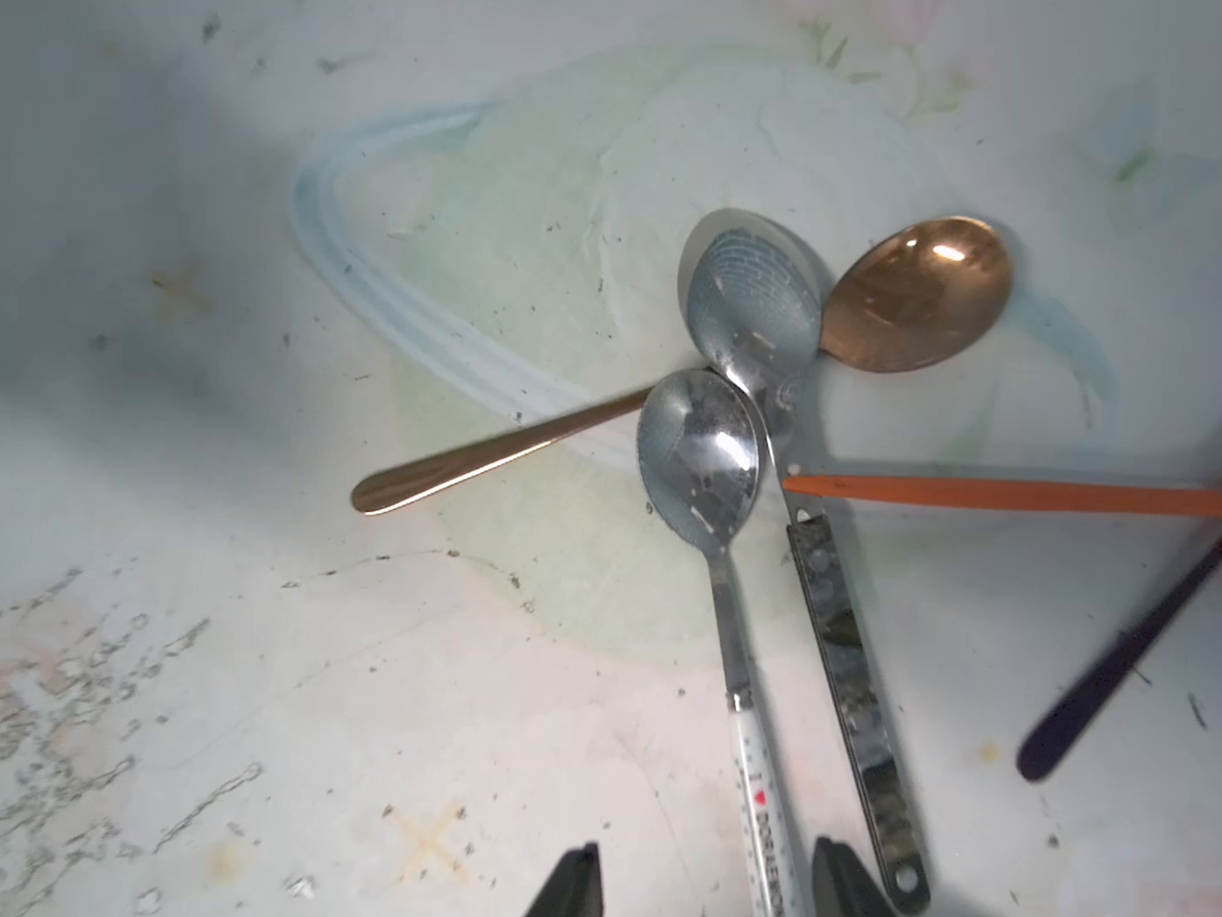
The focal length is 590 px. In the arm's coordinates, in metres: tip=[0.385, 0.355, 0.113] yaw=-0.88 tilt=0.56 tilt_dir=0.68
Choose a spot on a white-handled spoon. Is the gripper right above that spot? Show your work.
White-handled spoon: at (764, 789)
Where the gripper would land: (685, 723)
Offset right in the image ~ 0.025 m
Offset up in the image ~ -0.018 m
Image right, in the arm's axes = (cos(yaw), sin(yaw)) = (cos(-0.88), sin(-0.88)) = (0.637, -0.771)
Image up, in the arm's axes = (-sin(yaw), cos(yaw)) = (0.771, 0.637)
Move = offset right * image right + offset up * image up = 0.025 * (0.637, -0.771) + (-0.018) * (0.771, 0.637) = (0.002, -0.031) m
Target = tip + move = (0.385, 0.355) + (0.002, -0.031) = (0.387, 0.324) m
Distance to move = sqrt(0.002**2 + (-0.031)**2) = 0.031 m
Lined up (within 0.02 m)? 0.031 >= 0.02, so no
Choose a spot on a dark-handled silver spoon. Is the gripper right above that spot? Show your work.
Dark-handled silver spoon: at (753, 297)
Where the gripper would land: (685, 723)
Offset right in the image ~ 0.021 m
Offset up in the image ~ 0.127 m
Image right, in the arm's axes = (cos(yaw), sin(yaw)) = (cos(-0.88), sin(-0.88)) = (0.637, -0.771)
Image up, in the arm's axes = (-sin(yaw), cos(yaw)) = (0.771, 0.637)
Move = offset right * image right + offset up * image up = 0.021 * (0.637, -0.771) + 0.127 * (0.771, 0.637) = (0.111, 0.065) m
Target = tip + move = (0.385, 0.355) + (0.111, 0.065) = (0.496, 0.420) m
Distance to move = sqrt(0.111**2 + 0.065**2) = 0.129 m
Lined up (within 0.02 m)? 0.129 >= 0.02, so no
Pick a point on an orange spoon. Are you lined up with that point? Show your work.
Orange spoon: at (1027, 493)
Where the gripper would land: (685, 723)
Offset right in the image ~ 0.106 m
Offset up in the image ~ 0.068 m
Image right, in the arm's axes = (cos(yaw), sin(yaw)) = (cos(-0.88), sin(-0.88)) = (0.637, -0.771)
Image up, in the arm's axes = (-sin(yaw), cos(yaw)) = (0.771, 0.637)
Move = offset right * image right + offset up * image up = 0.106 * (0.637, -0.771) + 0.068 * (0.771, 0.637) = (0.120, -0.038) m
Target = tip + move = (0.385, 0.355) + (0.120, -0.038) = (0.505, 0.317) m
Distance to move = sqrt(0.120**2 + (-0.038)**2) = 0.126 m
Lined up (within 0.02 m)? 0.126 >= 0.02, so no
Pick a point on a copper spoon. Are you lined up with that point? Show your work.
Copper spoon: at (918, 293)
Where the gripper would land: (685, 723)
Offset right in the image ~ 0.069 m
Offset up in the image ~ 0.123 m
Image right, in the arm's axes = (cos(yaw), sin(yaw)) = (cos(-0.88), sin(-0.88)) = (0.637, -0.771)
Image up, in the arm's axes = (-sin(yaw), cos(yaw)) = (0.771, 0.637)
Move = offset right * image right + offset up * image up = 0.069 * (0.637, -0.771) + 0.123 * (0.771, 0.637) = (0.139, 0.025) m
Target = tip + move = (0.385, 0.355) + (0.139, 0.025) = (0.524, 0.380) m
Distance to move = sqrt(0.139**2 + 0.025**2) = 0.141 m
Lined up (within 0.02 m)? 0.141 >= 0.02, so no
